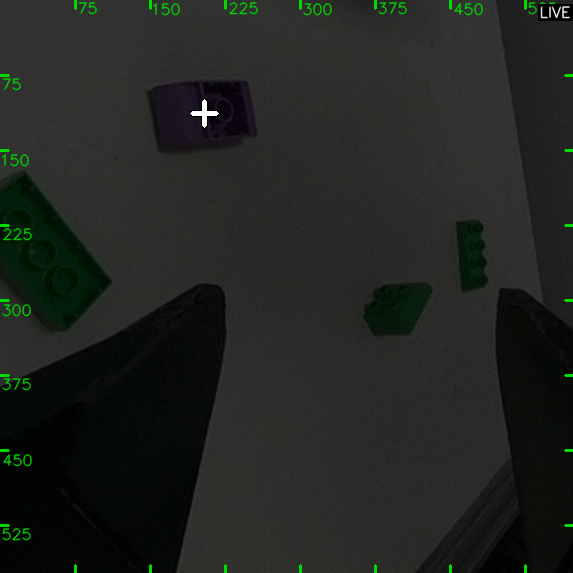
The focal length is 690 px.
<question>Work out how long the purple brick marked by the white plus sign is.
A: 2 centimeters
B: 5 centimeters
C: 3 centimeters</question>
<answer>B</answer>
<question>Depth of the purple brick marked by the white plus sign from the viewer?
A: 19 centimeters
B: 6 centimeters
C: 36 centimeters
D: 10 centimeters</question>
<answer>C</answer>
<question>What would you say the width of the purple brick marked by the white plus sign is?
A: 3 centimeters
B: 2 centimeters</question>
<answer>A</answer>
